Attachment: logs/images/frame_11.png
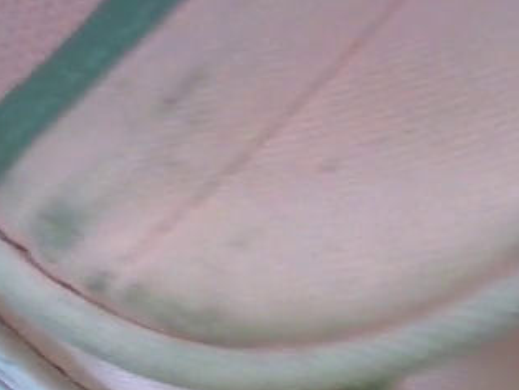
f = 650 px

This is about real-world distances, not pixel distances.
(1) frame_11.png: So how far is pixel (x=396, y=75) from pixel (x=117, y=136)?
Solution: 3.9 centimeters.
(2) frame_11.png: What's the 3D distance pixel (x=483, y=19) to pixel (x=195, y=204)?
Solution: 4.6 centimeters.
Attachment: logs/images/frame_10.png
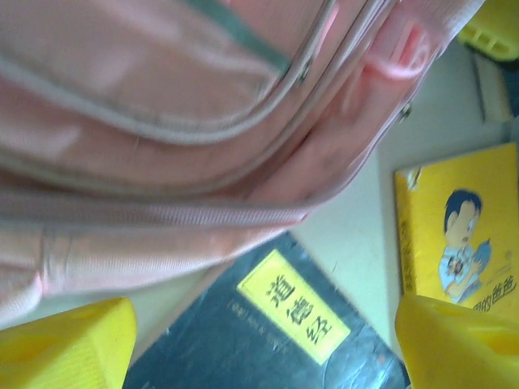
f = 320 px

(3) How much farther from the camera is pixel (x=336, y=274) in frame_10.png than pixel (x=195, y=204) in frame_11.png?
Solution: 14.1 centimeters.
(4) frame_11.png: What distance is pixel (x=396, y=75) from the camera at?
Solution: 8.7 centimeters.
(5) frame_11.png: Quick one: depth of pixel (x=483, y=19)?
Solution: 8.7 centimeters.
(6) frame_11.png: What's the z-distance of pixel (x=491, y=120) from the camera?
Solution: 8.2 centimeters.
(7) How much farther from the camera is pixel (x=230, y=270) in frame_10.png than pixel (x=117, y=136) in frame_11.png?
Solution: 8.6 centimeters.
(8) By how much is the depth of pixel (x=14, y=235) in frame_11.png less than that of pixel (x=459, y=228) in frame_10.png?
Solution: 17.5 centimeters.
